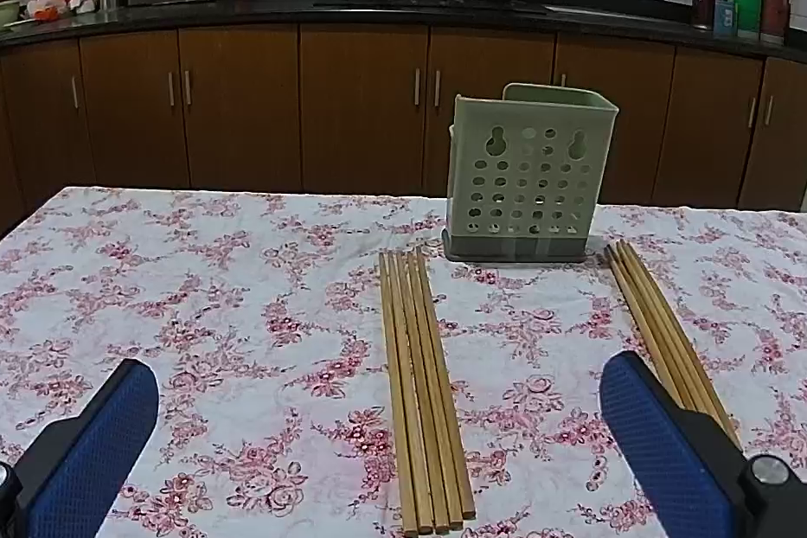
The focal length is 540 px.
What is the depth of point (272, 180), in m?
1.64
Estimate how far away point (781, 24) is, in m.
1.61
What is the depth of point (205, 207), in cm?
53.5
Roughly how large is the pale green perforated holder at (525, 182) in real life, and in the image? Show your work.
Actual size ≈ 15.3 cm
Opposite edges: (523, 262), (537, 85)
Size in the image = √((537 - 523)² + (262 - 85)²) = 178 px
